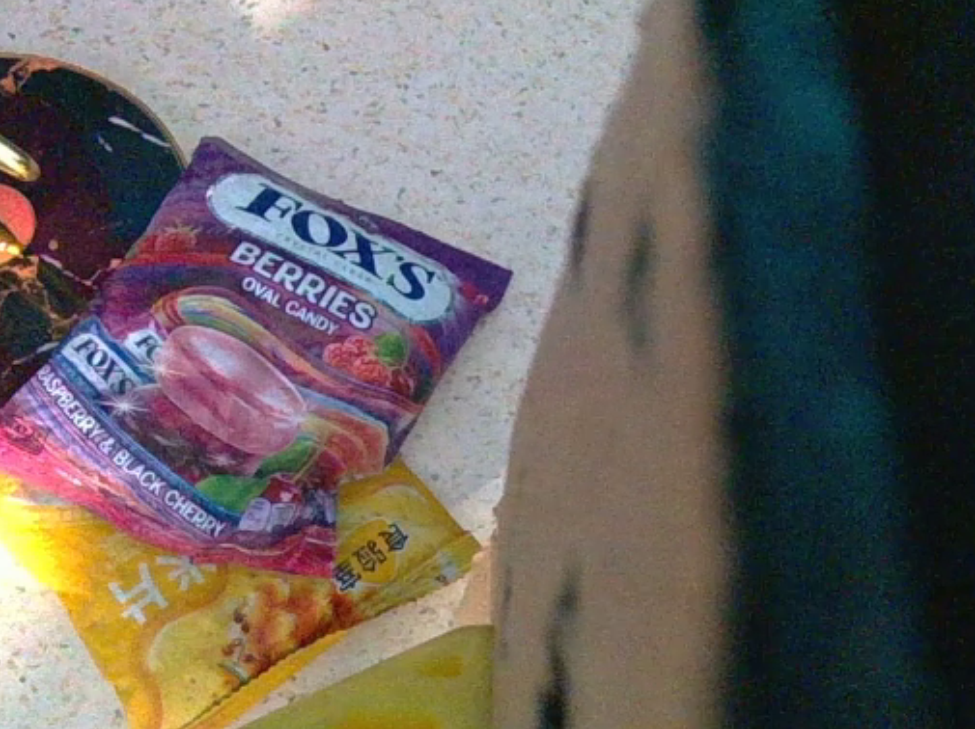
Q: If you faced the camera, which of your ears, right or left, would be nearer to the purple candy packet at x=267, y=344?
A: right
Q: A scan reads the image's pixels row by row starting from the bottom. Which does it reach first, the yellow packet at x=190, y=639 or the purple candy packet at x=267, y=344?
A: the yellow packet
Q: A horizontal line sweeps down the photo from the top edge. Which of the yellow packet at x=190, y=639 or the purple candy packet at x=267, y=344 does it touch first?
A: the purple candy packet
